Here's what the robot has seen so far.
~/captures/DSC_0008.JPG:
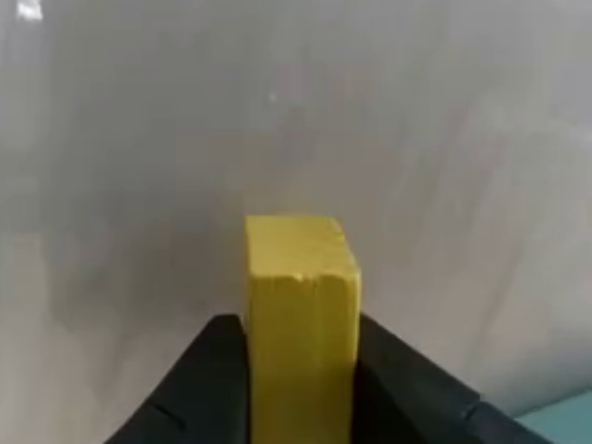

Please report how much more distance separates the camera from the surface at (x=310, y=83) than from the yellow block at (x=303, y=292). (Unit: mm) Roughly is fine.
35
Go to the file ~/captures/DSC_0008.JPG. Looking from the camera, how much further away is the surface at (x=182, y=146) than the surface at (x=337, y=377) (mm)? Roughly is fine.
31
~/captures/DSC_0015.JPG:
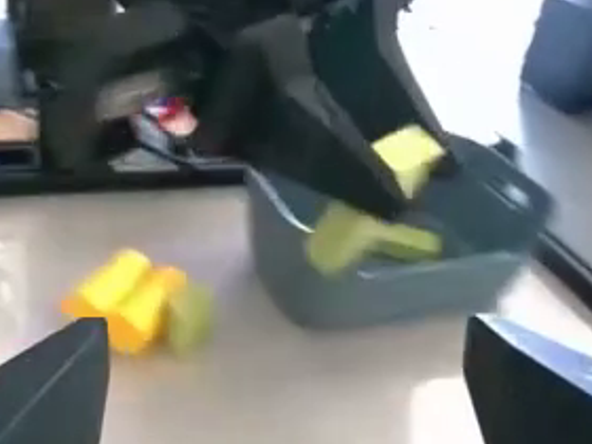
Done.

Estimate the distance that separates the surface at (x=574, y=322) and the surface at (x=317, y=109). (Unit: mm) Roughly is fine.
353
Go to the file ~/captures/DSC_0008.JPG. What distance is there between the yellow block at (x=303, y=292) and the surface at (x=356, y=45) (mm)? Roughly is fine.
53
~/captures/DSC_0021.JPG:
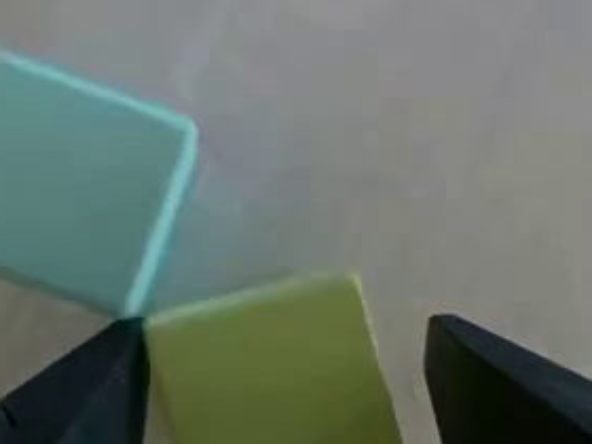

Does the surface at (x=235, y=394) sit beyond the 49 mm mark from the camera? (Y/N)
Y
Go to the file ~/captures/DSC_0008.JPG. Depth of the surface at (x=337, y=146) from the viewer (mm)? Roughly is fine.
123
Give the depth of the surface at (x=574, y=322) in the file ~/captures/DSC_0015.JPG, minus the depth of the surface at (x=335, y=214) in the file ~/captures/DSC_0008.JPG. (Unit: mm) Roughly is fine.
378
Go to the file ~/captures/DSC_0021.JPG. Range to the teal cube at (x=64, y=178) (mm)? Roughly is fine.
95
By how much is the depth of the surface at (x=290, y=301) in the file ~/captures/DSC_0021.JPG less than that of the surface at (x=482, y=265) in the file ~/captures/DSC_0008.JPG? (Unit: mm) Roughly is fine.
35
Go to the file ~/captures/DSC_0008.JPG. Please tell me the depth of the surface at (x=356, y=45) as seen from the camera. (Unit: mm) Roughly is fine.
119
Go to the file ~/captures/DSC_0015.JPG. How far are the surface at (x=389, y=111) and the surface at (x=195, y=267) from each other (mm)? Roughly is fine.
272
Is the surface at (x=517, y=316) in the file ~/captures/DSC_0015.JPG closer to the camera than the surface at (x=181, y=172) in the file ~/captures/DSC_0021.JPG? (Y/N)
N
